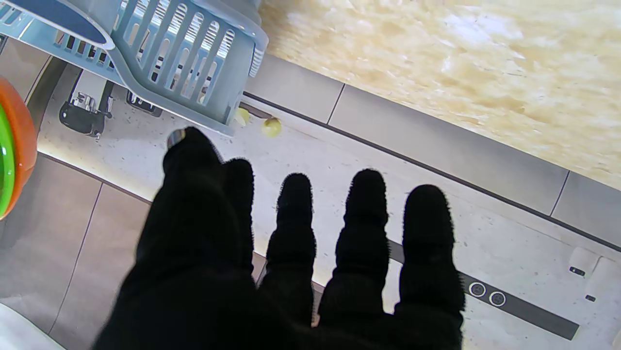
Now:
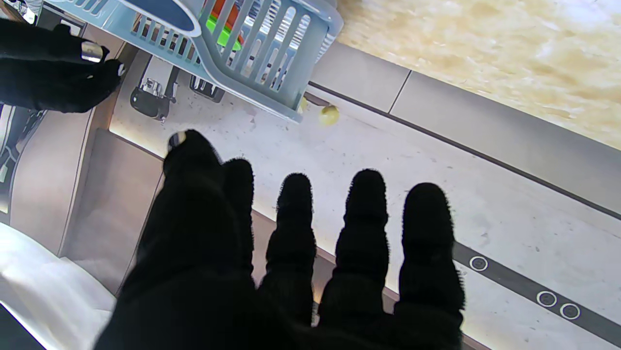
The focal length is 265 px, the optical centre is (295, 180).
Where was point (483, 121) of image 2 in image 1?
[412, 129]
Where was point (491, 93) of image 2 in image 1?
[414, 103]
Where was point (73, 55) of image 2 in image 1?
out of view
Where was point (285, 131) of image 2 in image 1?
[229, 144]
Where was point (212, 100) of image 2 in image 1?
[152, 114]
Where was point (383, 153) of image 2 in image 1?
[324, 163]
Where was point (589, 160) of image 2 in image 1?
[500, 161]
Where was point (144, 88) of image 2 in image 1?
[75, 103]
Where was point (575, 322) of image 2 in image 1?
[502, 308]
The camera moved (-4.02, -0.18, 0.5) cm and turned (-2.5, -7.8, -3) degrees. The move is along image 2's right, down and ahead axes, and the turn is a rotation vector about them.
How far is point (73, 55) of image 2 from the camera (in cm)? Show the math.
Same point in image 1: out of view, so can't triangulate
Depth by eye ~ 22.2 cm
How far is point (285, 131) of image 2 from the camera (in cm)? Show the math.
Same point in image 1: (229, 144)
Lens distortion: small
Corrected for the turn = (229, 144) rotated by (2.5, 7.8, 3) degrees = (268, 131)
Parallax in x = 268 - 285 = -17 px
Pixels from centre = 268 - 295 = -27 px
Depth = (focal length * move right - pixels from centre * move ahead) / parallax = (265 * (-4.02) - (-27) * 0.5) / (-17) = (-1065.3 - (-13.5)) / (-17) = -1051.8 / (-17) = 61.9 cm
